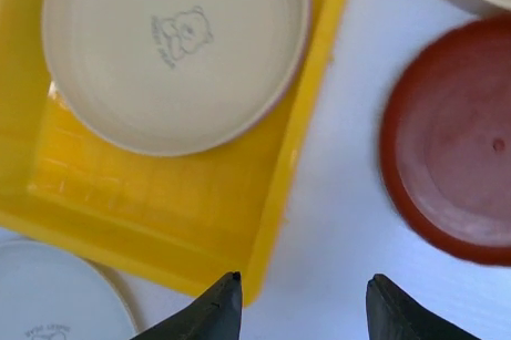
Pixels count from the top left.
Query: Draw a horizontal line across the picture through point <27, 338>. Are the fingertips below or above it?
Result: Above
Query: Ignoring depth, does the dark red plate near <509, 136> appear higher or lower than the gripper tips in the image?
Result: Higher
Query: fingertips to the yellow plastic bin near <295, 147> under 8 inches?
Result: Yes
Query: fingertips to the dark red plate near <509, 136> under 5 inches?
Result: No
